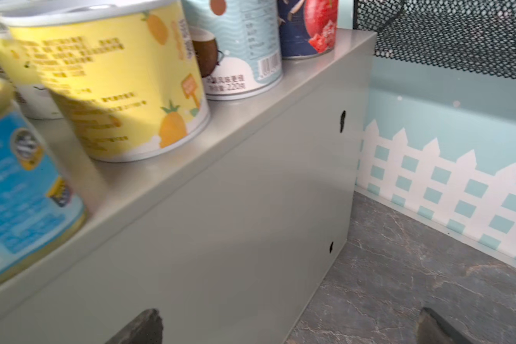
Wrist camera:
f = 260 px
According to the wrist camera, the tin seen at (4, 210) sits relative to the claw's center line at 0.042 m up.
With respect to the gripper tips, the lateral displacement of the tin seen at (4, 210) is 0.089 m left.
From the end effector fingertips to the yellow can seen at (107, 46) it is 0.126 m.
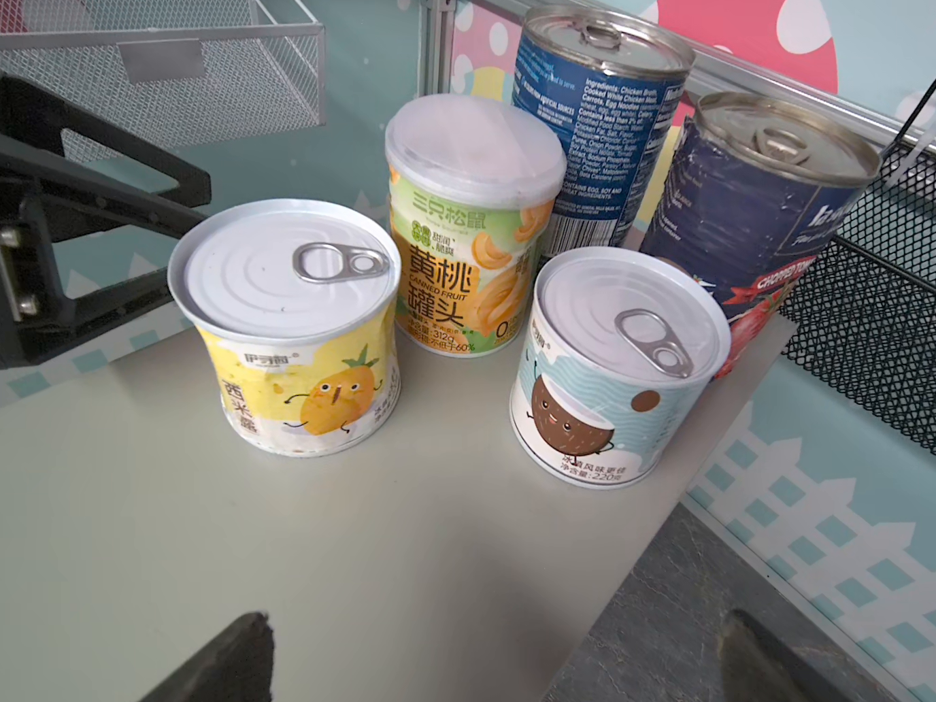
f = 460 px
According to the wrist camera, the navy can seen at (603, 66) sits relative to the claw's center line at 0.113 m up.
With respect to the gripper tips, the lateral displacement of the navy can seen at (603, 66) is 0.049 m right.
